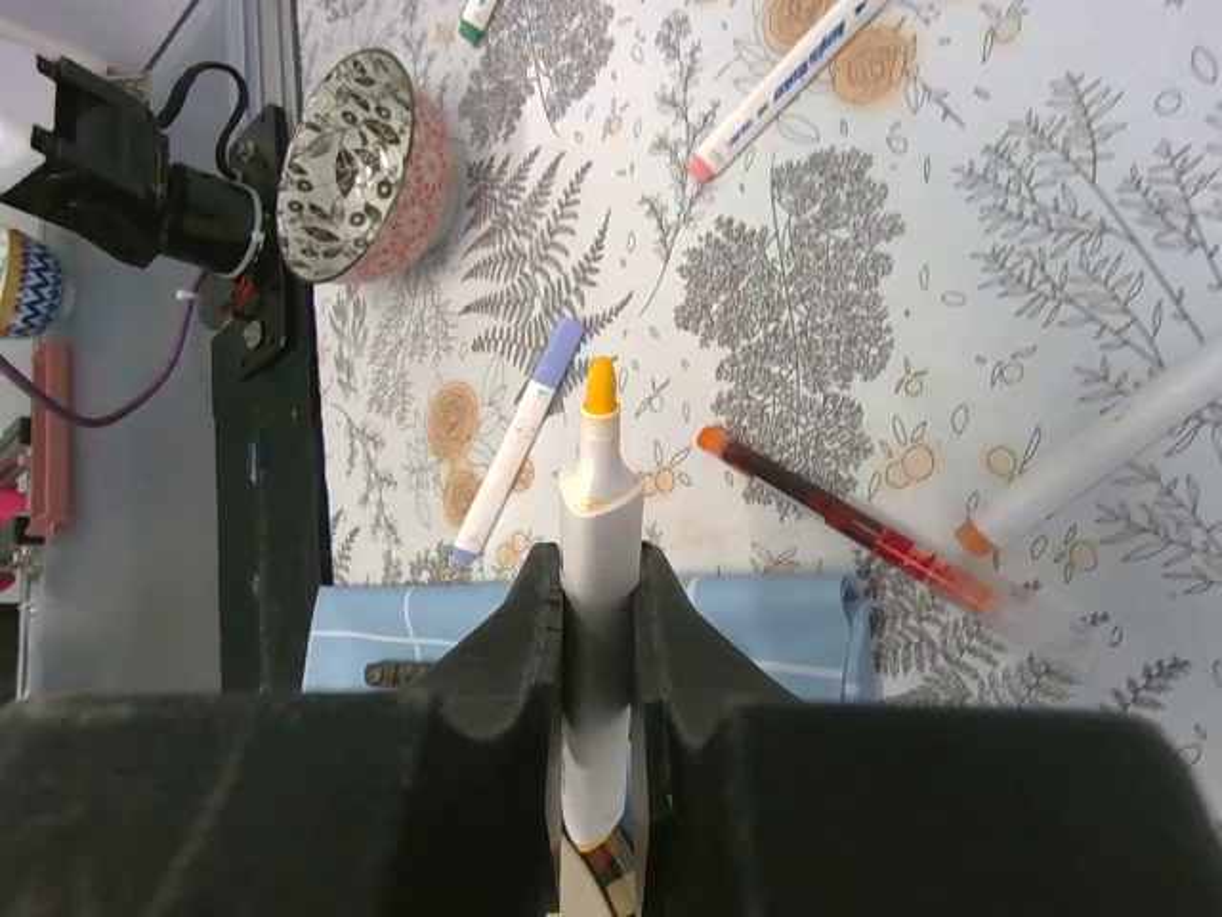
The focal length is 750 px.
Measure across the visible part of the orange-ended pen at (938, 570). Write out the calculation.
Real span: about 13.9 cm
Endpoints: (697, 436), (1091, 655)
Apparent span = sqrt((1091 - 697)^2 + (655 - 436)^2) = 451 px
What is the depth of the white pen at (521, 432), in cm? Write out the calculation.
Real span: about 12.4 cm
Endpoints: (460, 563), (574, 319)
Apparent span = sqrt((574 - 460)^2 + (563 - 319)^2) = 269 px
Depth = focal length * real span / apparent span = 750 * 12.4 / 269 = 34.6 cm
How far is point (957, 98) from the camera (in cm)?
24.1
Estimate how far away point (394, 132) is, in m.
0.40
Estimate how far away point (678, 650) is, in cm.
9.1
